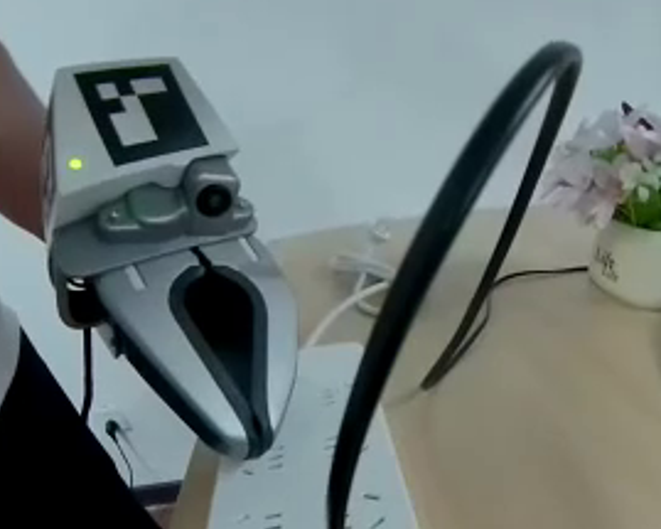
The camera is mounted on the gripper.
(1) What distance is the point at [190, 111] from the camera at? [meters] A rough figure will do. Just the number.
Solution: 0.19
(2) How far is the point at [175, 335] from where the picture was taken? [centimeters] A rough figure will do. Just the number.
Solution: 16
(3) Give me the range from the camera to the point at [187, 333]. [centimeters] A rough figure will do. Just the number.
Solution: 16
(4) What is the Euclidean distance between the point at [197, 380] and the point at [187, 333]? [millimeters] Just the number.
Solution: 23
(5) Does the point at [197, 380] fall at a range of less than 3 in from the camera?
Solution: no
